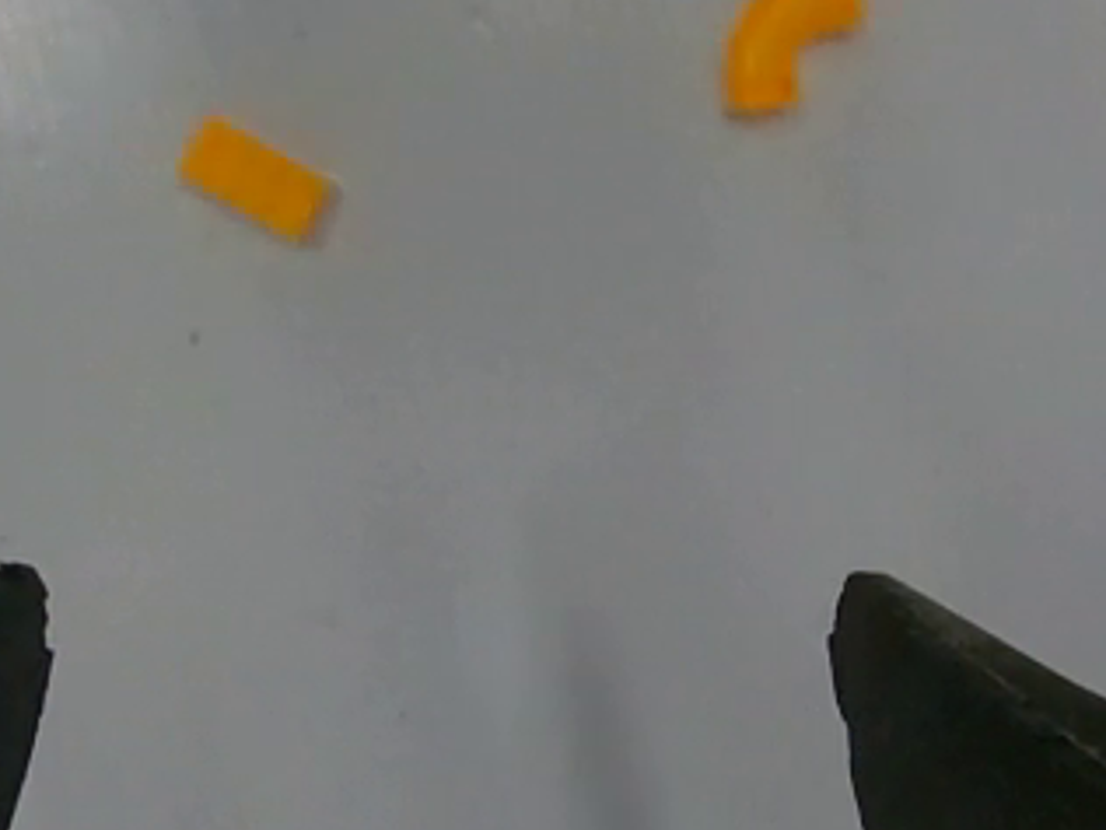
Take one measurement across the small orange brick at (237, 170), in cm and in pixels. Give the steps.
Actual size ≈ 3.3 cm
Edges: (193, 146), (319, 215)
Size in the image = √((319 - 193)² + (215 - 146)²) = 144 px
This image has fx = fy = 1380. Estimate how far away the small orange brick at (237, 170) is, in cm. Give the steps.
Depth = focal length × actual size / size in the image = 1380 × 3.3 / 144 = 31.6 cm
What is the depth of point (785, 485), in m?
0.338
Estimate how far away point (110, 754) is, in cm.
34.5
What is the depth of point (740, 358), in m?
0.333
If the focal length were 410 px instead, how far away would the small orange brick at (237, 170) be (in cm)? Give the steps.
Depth = focal length × actual size / size in the image = 410 × 3.3 / 144 = 9.4 cm
